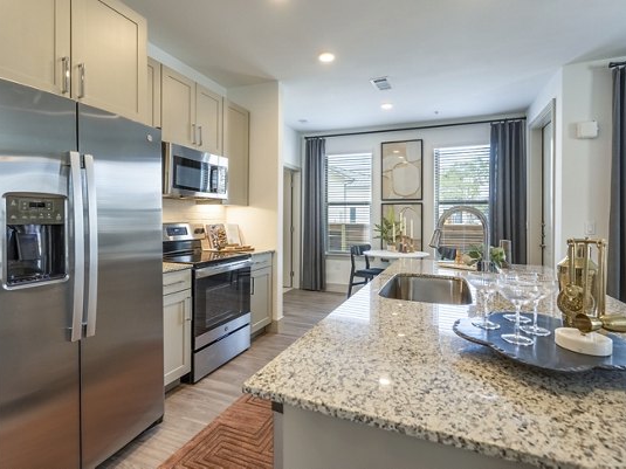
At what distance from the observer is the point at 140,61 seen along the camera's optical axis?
224 centimetres

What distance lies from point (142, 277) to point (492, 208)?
4.64m

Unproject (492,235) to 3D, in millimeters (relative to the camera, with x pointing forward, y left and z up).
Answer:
(4945, -2486, -17)

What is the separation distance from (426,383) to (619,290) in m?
3.46

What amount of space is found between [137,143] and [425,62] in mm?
2734

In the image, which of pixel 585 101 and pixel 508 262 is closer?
pixel 508 262

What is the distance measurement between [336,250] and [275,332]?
254 cm

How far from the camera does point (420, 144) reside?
5.46m

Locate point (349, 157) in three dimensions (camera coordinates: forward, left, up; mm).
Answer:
(5956, -609, 1299)

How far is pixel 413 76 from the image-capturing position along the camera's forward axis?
3.68 meters

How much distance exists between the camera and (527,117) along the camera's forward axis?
4803 mm

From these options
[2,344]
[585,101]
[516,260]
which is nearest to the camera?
[2,344]

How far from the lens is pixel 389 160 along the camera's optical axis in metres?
5.64

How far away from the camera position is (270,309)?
384cm

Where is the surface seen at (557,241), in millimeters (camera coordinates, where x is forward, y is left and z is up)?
(3478, -2383, -69)

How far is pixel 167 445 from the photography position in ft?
6.26

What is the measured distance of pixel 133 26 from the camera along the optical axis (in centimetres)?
220

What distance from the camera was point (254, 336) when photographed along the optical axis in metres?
3.66

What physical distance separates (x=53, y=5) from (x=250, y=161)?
230 centimetres

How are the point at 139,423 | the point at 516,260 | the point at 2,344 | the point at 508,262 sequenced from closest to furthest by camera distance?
the point at 2,344 → the point at 139,423 → the point at 508,262 → the point at 516,260

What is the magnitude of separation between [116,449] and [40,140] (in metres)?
1.50

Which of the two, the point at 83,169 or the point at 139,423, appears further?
the point at 139,423

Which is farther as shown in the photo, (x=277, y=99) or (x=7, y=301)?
(x=277, y=99)
